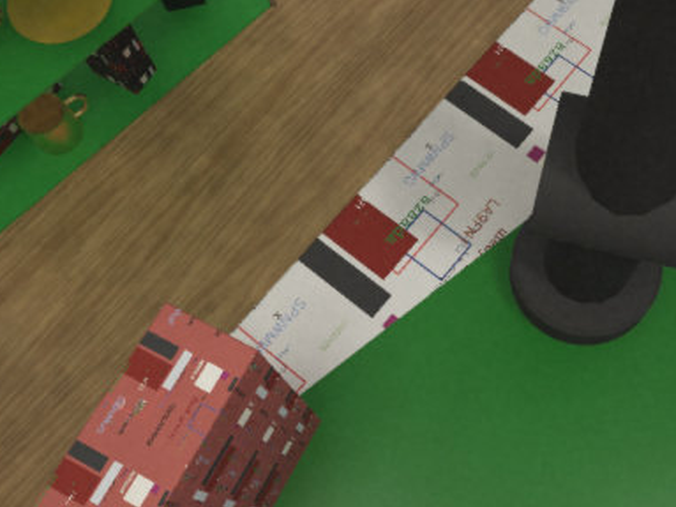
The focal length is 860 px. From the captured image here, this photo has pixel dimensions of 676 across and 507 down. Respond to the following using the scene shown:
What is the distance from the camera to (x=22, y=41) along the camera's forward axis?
1471 millimetres

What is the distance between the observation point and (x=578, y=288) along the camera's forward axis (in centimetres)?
60.5

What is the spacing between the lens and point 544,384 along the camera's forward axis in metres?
0.647

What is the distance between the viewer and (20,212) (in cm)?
160.4

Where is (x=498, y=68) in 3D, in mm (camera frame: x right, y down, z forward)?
(142, -164, 749)

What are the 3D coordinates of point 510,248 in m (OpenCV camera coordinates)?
(0.141, -0.004, 0.689)

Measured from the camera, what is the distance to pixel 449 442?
0.642 meters

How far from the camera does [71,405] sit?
4.835ft

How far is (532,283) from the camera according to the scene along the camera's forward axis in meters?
0.640

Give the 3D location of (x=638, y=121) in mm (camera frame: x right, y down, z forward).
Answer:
(134, -60, 372)

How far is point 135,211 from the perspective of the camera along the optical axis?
1584 millimetres

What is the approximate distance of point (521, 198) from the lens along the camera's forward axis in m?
0.703
